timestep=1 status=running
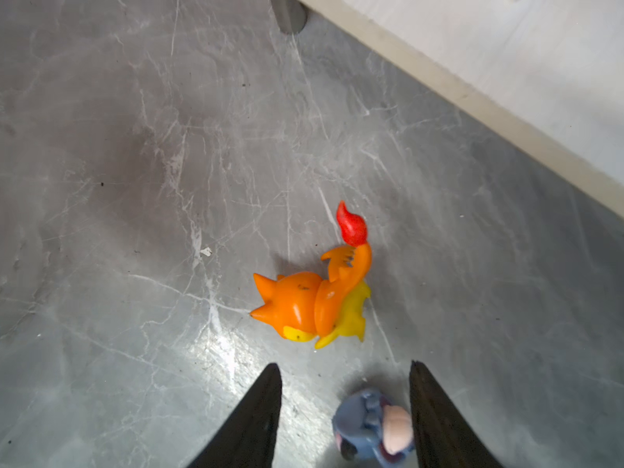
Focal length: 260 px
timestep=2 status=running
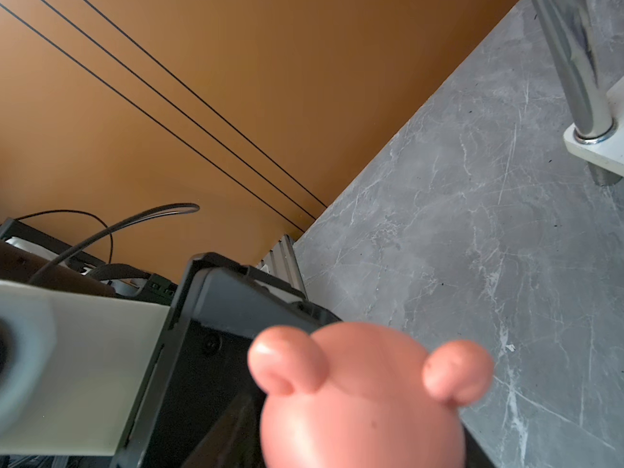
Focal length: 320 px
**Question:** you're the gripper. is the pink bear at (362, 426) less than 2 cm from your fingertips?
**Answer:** No

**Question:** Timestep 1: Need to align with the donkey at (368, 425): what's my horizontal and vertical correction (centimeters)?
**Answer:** Right 1.4 cm and down 6.4 cm

